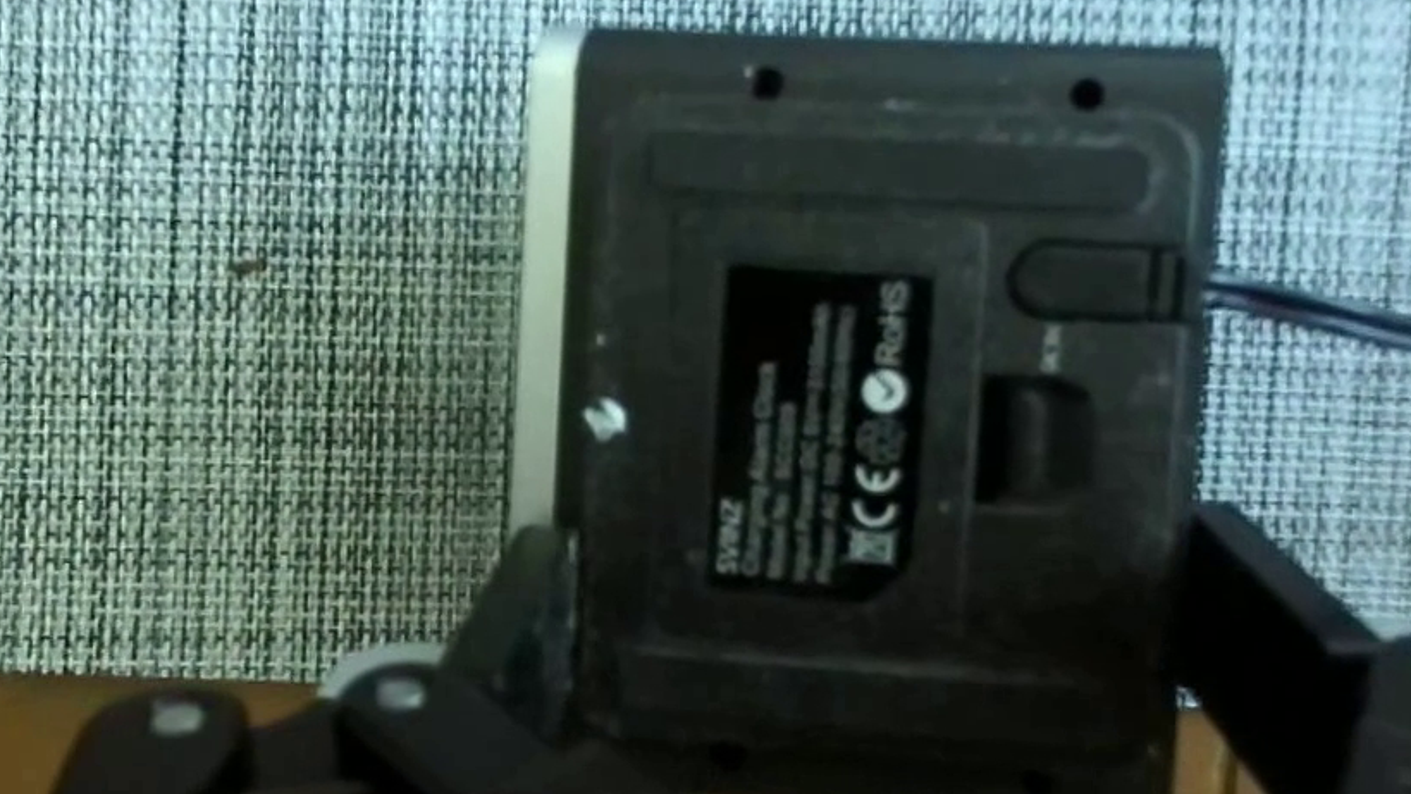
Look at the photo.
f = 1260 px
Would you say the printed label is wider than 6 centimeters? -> Nope.
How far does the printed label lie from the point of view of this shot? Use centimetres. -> About 15.1 centimeters.
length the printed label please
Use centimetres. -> About 3.9 centimeters.
